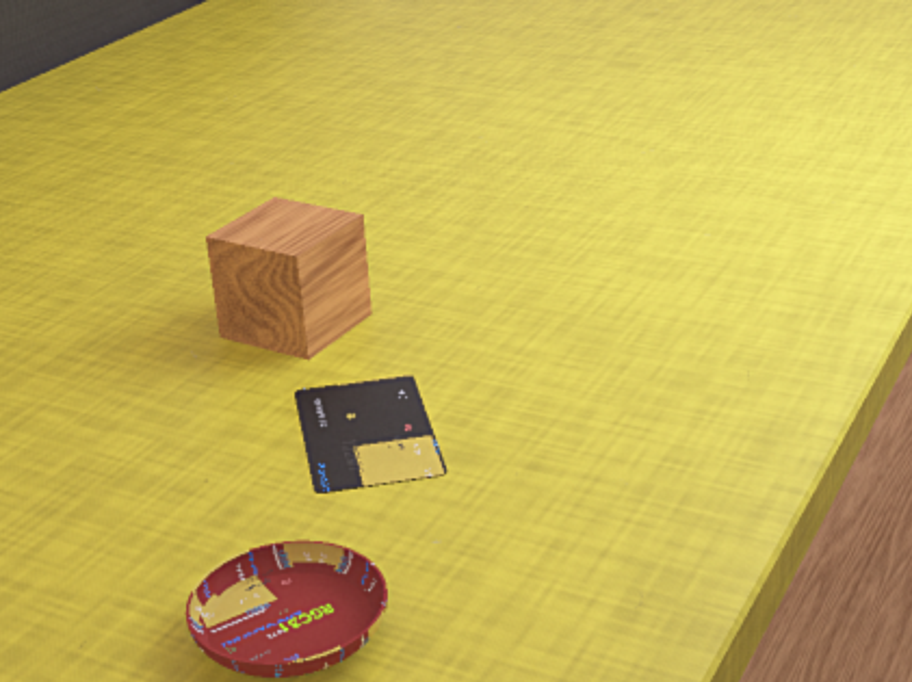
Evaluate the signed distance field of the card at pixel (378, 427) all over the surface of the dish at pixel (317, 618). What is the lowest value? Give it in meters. 0.051 meters
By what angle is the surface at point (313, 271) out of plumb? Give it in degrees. 0°
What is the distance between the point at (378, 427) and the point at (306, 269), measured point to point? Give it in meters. 0.088 meters
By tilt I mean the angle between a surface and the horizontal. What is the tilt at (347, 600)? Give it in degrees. 0°
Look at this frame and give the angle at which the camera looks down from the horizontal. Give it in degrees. 28°
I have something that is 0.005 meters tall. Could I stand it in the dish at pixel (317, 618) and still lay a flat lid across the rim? yep
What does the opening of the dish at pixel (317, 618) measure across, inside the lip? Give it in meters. 0.067 meters
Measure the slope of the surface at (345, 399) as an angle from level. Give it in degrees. 0°
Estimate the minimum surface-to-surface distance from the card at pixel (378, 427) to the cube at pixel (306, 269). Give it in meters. 0.028 meters
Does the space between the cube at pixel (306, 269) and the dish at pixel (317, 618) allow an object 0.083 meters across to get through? yep
